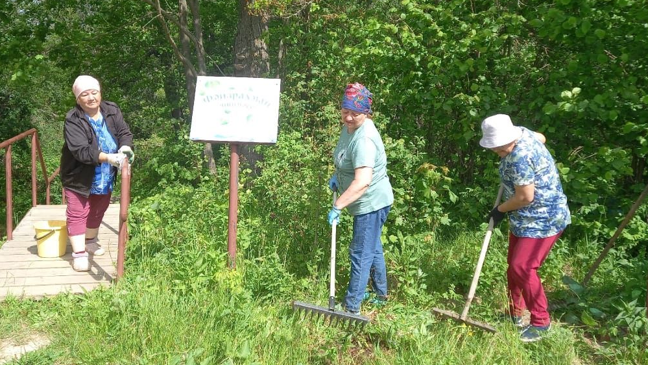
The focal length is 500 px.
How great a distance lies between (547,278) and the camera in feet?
15.0

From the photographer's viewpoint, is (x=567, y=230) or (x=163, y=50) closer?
(x=567, y=230)

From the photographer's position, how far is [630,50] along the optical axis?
4728 millimetres

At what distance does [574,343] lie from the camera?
12.2ft

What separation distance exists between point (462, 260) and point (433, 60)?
2196 mm

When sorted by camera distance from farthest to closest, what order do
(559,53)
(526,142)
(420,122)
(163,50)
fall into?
(163,50), (420,122), (559,53), (526,142)

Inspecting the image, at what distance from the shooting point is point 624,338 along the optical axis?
3551 millimetres

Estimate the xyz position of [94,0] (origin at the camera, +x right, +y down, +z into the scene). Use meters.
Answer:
(-5.33, -4.22, 11.29)

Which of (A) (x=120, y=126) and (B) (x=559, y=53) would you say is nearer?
(A) (x=120, y=126)

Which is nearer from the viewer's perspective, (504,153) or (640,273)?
(504,153)

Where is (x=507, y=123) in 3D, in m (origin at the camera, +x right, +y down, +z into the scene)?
(1.18, -0.38, 3.31)

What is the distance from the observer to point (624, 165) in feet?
15.3

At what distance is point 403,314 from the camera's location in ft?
12.5

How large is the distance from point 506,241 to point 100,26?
1151cm

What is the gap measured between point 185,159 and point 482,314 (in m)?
6.16

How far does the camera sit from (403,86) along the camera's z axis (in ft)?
20.0

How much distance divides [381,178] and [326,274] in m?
1.10

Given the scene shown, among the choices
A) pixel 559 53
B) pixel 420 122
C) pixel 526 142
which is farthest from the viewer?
pixel 420 122

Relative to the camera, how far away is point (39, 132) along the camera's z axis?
2312 cm

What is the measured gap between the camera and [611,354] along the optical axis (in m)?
3.51

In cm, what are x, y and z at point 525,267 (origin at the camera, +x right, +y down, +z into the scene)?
(138, 58, 357)

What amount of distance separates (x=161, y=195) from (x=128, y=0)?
7.32m

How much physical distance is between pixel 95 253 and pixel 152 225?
571mm
